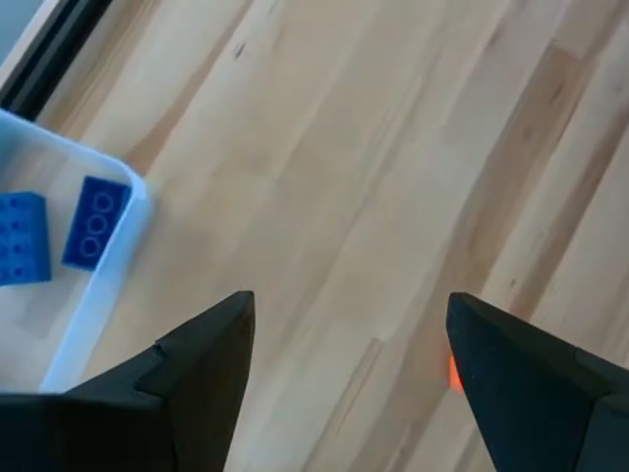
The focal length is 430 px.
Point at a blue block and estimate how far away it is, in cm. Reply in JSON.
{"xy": [16, 210], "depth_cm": 29.5}
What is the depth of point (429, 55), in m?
0.343
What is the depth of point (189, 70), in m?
0.332
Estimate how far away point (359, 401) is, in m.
0.325
